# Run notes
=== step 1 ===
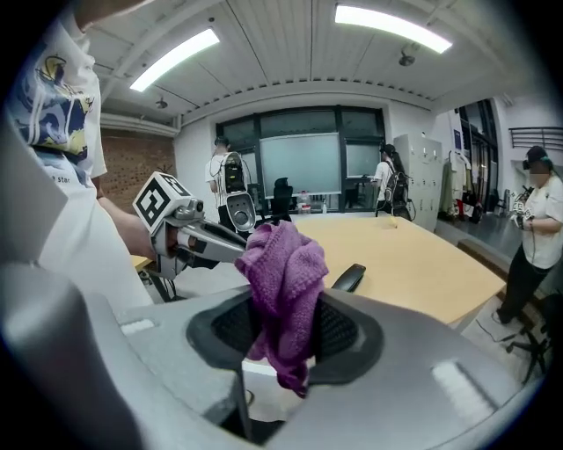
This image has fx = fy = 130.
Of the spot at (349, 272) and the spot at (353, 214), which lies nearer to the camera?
The spot at (349, 272)
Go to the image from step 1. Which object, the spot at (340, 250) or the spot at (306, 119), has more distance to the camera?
The spot at (306, 119)
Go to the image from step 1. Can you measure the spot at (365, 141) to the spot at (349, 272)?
2.73 m
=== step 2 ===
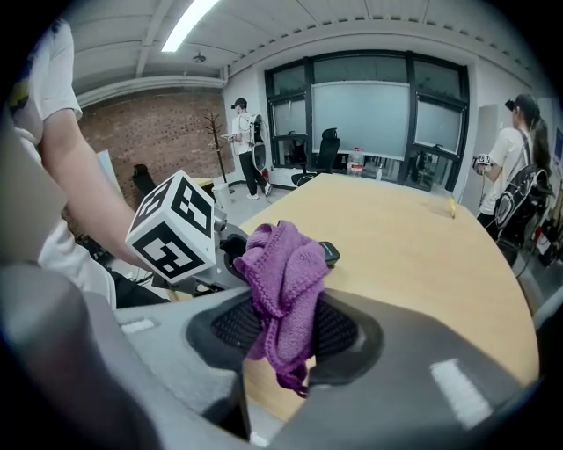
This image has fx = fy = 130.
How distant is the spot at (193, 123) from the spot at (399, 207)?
3.32 m
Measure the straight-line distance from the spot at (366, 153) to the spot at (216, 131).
2.92 m
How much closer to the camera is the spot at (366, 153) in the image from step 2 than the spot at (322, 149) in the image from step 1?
0.50 m
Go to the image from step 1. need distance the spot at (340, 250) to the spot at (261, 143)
2.53 m
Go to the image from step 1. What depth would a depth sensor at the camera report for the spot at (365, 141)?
2.07 m
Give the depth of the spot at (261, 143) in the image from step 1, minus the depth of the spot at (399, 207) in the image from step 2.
1.91 m
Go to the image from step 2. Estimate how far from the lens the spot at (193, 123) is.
1.93 m
